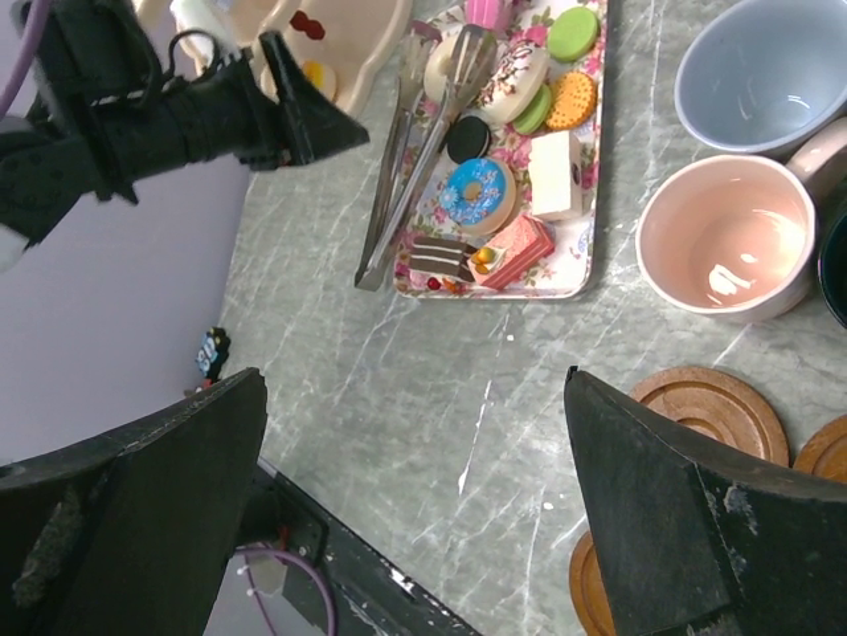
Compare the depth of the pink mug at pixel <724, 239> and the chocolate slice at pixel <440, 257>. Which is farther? The chocolate slice lies farther out.
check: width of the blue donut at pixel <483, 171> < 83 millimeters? Yep
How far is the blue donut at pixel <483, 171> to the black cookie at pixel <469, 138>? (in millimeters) Roughly 59 millimeters in a straight line.
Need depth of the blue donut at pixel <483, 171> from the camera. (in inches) Estimated at 17.8 inches.
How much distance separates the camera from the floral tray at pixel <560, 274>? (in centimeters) 43.1 centimeters, roughly.
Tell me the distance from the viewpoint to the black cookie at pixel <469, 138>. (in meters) 0.492 meters from the camera.
